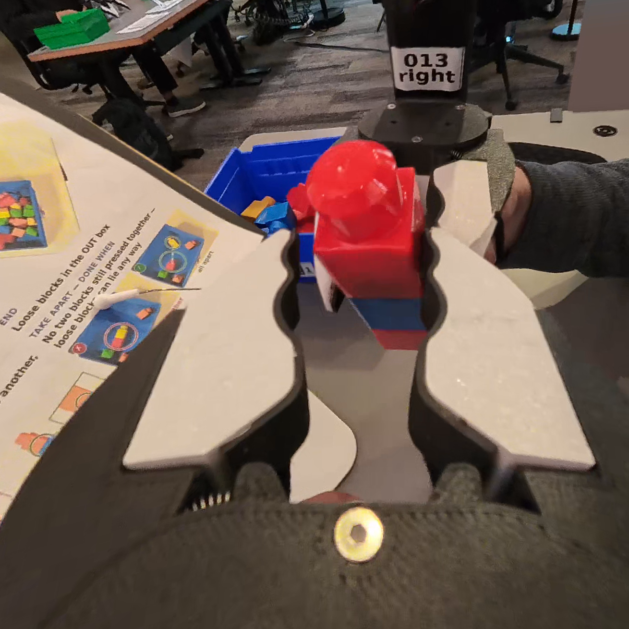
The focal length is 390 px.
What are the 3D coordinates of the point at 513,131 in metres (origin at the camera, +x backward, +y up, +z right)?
(-0.600, 0.324, 0.348)

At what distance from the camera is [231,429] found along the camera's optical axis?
0.232 feet

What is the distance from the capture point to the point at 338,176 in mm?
103

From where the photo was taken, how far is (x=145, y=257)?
11.46 inches

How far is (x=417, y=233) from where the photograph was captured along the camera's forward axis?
0.121 m

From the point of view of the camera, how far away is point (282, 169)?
61.0 cm

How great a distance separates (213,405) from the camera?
7.5cm

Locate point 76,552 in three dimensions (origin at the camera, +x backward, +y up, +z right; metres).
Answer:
(-0.060, -0.030, -0.030)

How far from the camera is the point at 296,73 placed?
2.884 m

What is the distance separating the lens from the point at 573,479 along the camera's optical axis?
0.191 ft

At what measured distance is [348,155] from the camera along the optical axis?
10.4 centimetres

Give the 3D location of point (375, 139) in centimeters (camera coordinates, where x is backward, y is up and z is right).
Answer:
(-19.5, 9.6, 3.4)

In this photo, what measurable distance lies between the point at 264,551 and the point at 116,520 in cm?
2.3

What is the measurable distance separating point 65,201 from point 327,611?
306 mm
